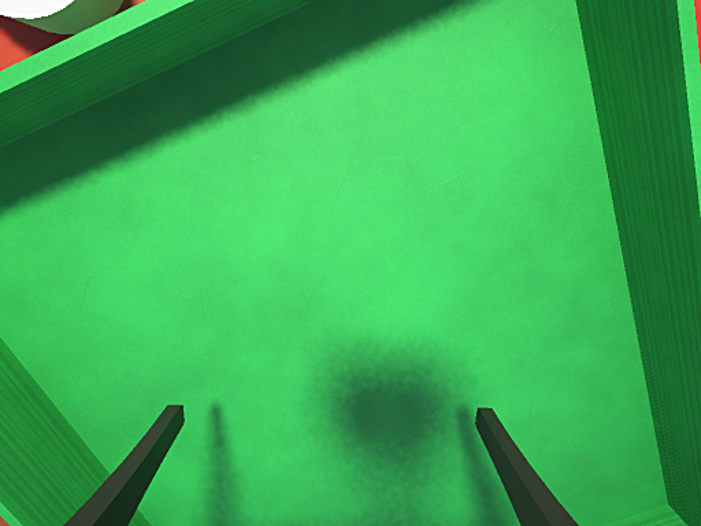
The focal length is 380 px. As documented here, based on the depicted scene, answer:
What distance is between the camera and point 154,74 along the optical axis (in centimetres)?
13.2

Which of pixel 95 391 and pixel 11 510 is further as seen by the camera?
pixel 95 391

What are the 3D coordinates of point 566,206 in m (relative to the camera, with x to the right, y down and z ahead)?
(0.086, -0.023, 0.153)

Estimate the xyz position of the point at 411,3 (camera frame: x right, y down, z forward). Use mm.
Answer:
(20, -87, 129)

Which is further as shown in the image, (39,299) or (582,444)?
(582,444)

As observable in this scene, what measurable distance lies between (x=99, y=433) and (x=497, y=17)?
0.783ft

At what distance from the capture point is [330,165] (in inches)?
5.70

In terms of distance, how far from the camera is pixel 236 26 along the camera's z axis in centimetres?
12.1

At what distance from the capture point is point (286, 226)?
152 millimetres

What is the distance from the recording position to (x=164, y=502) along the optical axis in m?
0.193

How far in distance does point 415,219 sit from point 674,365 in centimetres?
12.0

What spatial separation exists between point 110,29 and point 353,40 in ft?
0.241

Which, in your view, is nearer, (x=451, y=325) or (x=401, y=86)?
(x=401, y=86)

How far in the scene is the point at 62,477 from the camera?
164mm

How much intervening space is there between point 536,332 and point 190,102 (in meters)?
0.168

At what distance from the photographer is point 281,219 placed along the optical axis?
0.151m

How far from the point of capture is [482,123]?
142 millimetres

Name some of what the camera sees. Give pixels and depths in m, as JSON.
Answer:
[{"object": "tray", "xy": [355, 260], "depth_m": 0.157}]
